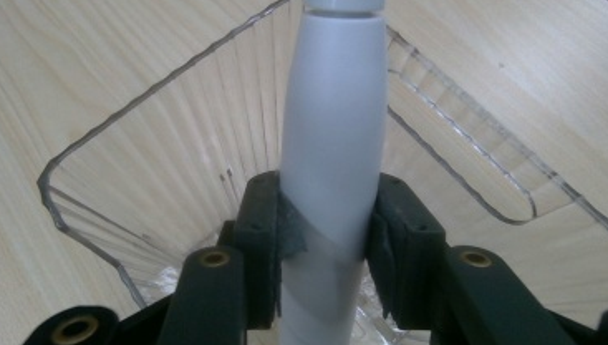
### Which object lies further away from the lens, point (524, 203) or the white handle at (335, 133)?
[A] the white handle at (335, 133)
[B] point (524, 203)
B

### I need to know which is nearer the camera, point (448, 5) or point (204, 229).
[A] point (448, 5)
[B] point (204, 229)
B

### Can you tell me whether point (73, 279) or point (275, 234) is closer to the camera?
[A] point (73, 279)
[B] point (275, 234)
B

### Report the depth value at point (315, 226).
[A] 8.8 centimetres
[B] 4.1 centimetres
A

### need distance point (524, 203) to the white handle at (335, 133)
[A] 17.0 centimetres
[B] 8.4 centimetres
A

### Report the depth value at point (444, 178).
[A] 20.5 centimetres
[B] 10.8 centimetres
A

